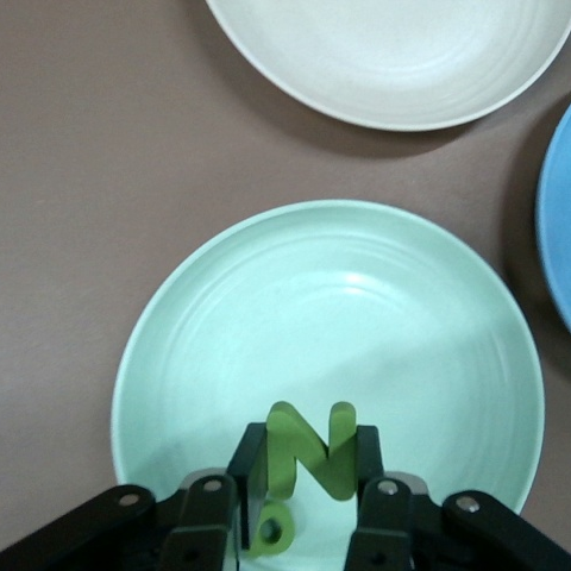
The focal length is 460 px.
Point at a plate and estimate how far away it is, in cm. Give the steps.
Location: (319, 303)
Edge pixels: (127, 345), (536, 358)
Size in pixels = √((536 − 127)² + (358 − 345)²) = 409 px
Real size ≈ 18.7 cm
Distance from the camera = focal length × real size ÷ size in pixels = 460 × 18.7 ÷ 409 = 21.0 cm
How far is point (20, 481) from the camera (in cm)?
21.5
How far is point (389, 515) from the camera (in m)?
0.107
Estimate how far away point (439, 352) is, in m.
0.236
